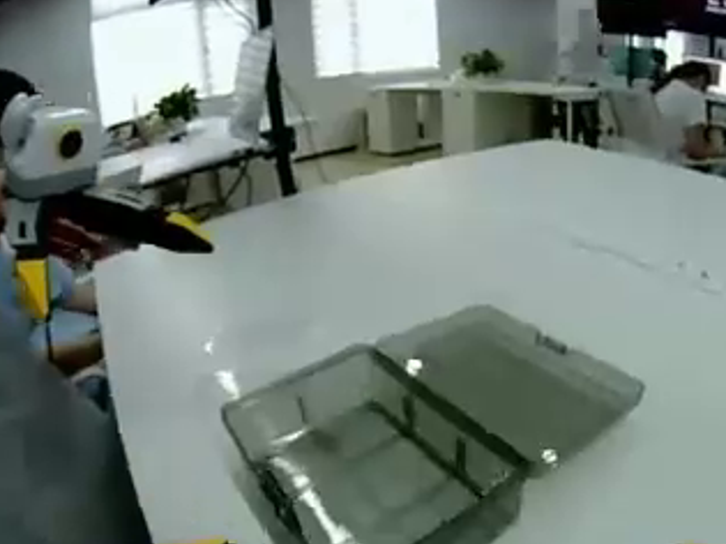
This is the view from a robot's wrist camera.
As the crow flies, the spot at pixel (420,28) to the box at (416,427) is 6.03 metres.
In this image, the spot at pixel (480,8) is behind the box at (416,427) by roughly 5.33 metres.
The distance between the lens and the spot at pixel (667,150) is 1.85 metres.
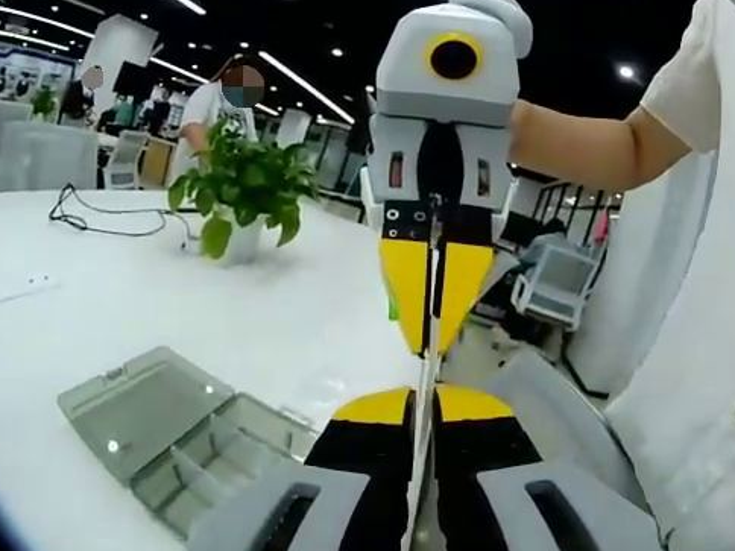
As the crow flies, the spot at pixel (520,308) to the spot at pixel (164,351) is 2.27 metres.
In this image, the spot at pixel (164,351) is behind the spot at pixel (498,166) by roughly 0.15 metres.
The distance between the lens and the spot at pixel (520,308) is 2.13 metres.
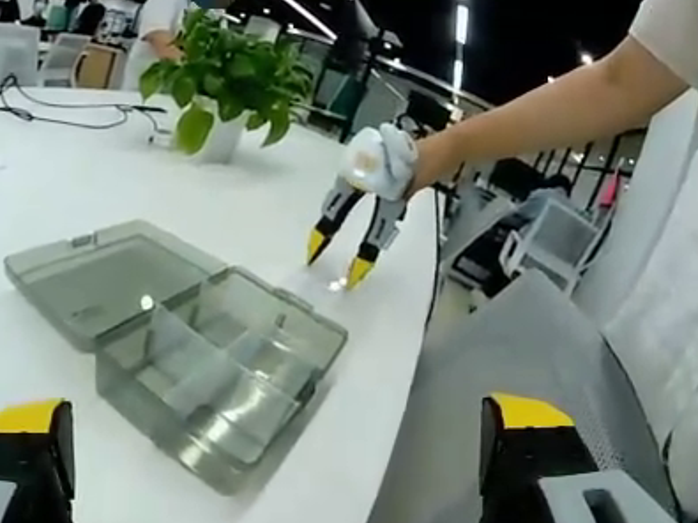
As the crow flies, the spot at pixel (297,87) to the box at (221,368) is 0.62 metres.
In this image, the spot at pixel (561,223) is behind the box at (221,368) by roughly 1.77 metres.
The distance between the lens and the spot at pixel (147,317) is 0.22 metres.
